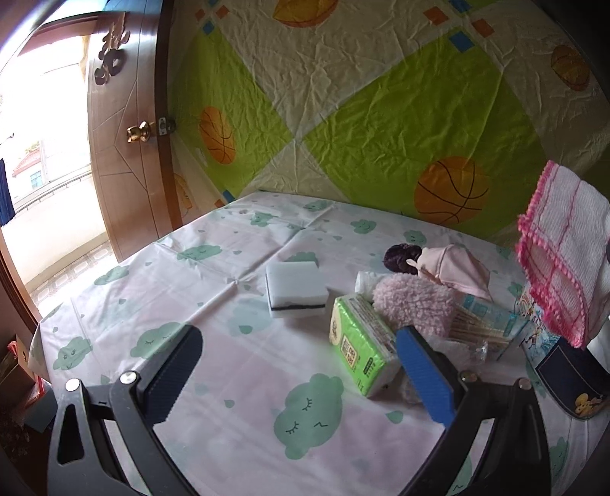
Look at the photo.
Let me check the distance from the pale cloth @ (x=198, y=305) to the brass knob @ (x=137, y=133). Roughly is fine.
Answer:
614 mm
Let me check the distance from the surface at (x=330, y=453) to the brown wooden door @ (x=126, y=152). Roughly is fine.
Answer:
957 mm
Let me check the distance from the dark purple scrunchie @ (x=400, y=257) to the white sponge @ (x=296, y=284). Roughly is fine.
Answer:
142 mm
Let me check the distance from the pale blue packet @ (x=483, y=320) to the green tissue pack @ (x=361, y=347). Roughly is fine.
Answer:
115 mm
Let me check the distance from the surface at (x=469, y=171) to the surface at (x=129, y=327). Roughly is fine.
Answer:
549 mm
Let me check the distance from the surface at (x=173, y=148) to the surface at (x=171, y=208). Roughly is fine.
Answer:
211 mm
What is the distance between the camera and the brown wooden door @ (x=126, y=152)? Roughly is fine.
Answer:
602 mm
